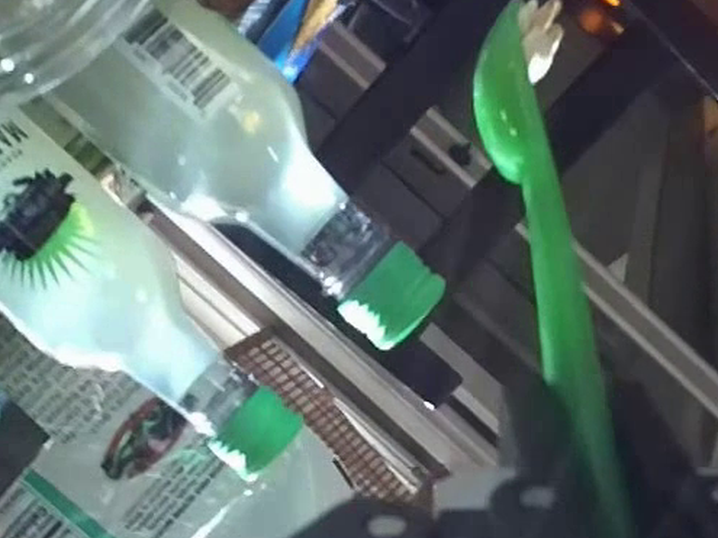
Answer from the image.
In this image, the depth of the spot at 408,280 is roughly 28 cm.
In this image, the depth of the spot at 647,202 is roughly 437 cm.
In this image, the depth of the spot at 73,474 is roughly 41 cm.
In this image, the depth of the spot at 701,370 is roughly 315 cm.
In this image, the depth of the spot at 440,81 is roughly 92 cm.
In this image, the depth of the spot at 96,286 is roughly 30 cm.
